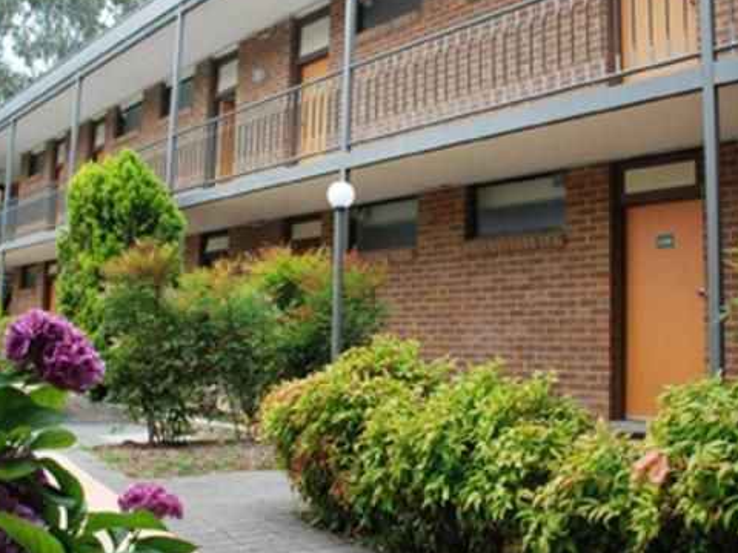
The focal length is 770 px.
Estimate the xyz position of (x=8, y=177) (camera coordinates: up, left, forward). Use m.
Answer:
(2.25, 8.17, 17.80)

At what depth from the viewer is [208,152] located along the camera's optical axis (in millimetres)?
12200

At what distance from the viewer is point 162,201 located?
10743 millimetres

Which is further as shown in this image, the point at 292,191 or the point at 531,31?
the point at 292,191

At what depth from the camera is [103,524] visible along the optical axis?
1.63 m

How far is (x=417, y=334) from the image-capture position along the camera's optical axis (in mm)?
9813

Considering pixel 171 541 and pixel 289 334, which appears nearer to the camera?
pixel 171 541

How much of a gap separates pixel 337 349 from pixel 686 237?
11.5 feet

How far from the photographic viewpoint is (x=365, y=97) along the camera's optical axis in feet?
32.5

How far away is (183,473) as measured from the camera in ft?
22.0

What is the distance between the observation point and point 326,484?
4.82 metres

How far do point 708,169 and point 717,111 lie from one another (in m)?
0.48

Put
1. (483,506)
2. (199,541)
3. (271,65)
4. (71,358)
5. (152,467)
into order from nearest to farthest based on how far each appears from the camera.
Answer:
1. (71,358)
2. (483,506)
3. (199,541)
4. (152,467)
5. (271,65)

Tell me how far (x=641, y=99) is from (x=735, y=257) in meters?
1.89

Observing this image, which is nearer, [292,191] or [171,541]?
[171,541]

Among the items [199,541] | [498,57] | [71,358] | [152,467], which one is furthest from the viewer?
[498,57]

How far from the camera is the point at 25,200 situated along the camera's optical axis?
20826 millimetres

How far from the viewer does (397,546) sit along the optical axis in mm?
4226

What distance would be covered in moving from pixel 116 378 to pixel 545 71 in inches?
205

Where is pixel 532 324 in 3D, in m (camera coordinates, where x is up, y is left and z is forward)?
(-0.53, -1.80, 8.38)

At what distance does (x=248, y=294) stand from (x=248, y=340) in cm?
49

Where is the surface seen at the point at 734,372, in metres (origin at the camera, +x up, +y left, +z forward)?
(-0.85, -3.25, 6.70)

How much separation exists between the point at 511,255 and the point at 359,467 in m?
4.82
